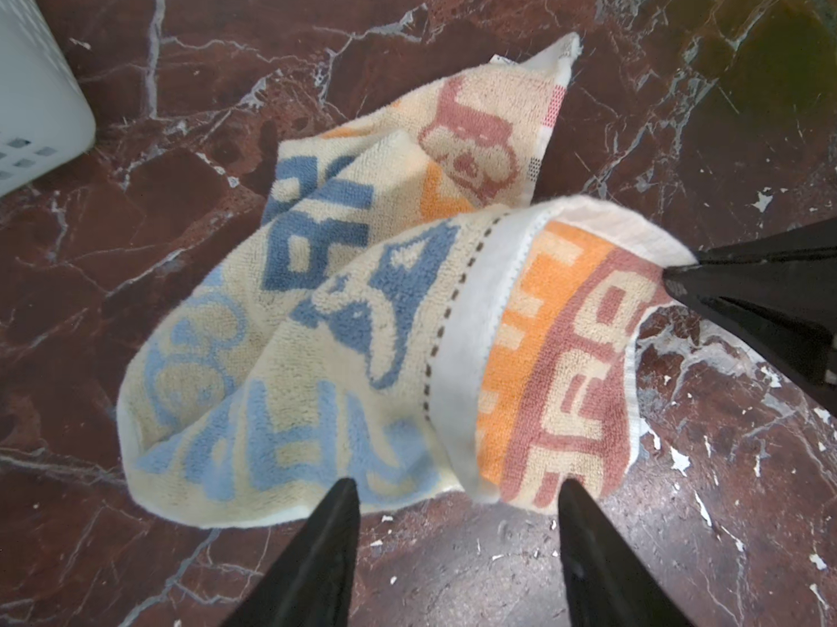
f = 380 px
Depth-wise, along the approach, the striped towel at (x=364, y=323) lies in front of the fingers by 5.3 cm.
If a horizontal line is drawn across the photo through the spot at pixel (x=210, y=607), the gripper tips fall above it.
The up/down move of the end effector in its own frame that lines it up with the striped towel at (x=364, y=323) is 1.6 cm up.
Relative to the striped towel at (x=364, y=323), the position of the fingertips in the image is lower.
